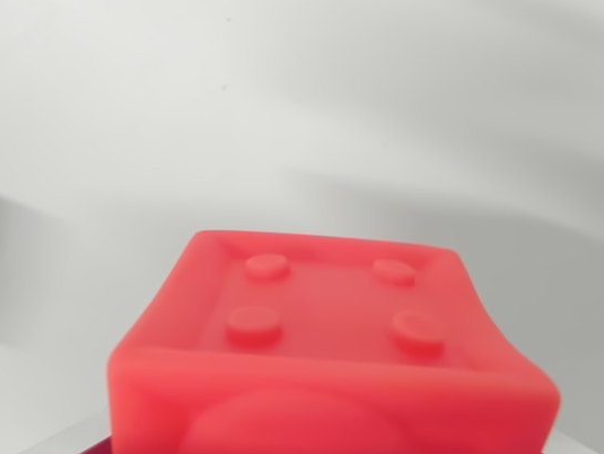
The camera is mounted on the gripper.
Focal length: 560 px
**How far away from the viewer does the spot at pixel 161,364 sit? Roughly is fine.**
Roughly 7 centimetres.

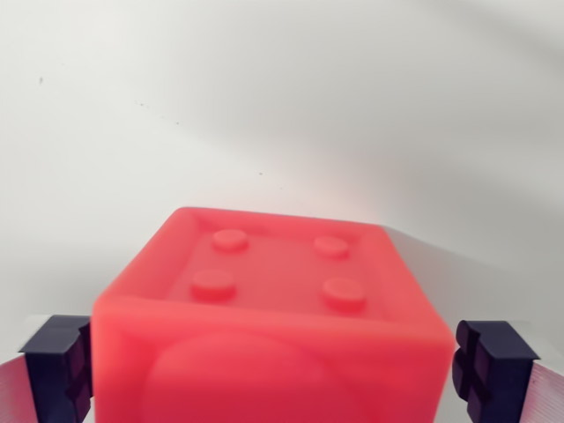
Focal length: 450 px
**How far away from the viewer does the spot at pixel 234,305 sit? Roughly is fine.**
Roughly 8 centimetres.

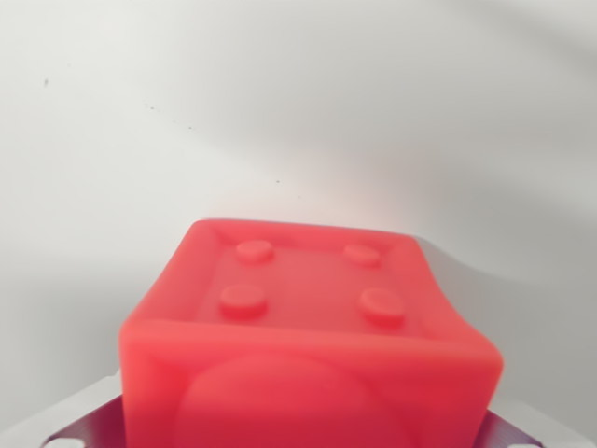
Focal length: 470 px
**How far away from the viewer does the spot at pixel 376,23 sit? Roughly is fine.**
Roughly 10 centimetres.

